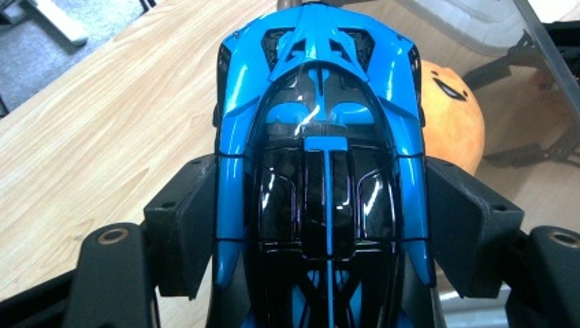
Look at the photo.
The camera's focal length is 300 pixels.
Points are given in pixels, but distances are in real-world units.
Operator: Estimate the distance that separates pixel <171, 246> and pixel <136, 92>. Tell me briefly.
Robot: roughly 34.9 cm
Operator: distance camera pixel <312, 220>
Tell me briefly.
Robot: 7.5 cm or so.
Operator: how far pixel <220, 287> from pixel <197, 70>
Tell me briefly.
Robot: About 33.6 cm, straight-line.
Operator: Depth estimate for pixel <197, 70>, please. Tell me briefly.
Robot: 36.2 cm, roughly.
